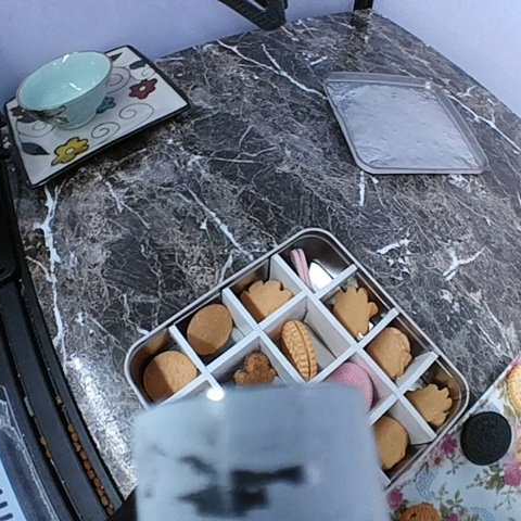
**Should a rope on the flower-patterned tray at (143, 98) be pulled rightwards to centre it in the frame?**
Yes

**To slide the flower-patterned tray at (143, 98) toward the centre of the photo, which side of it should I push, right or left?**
Left

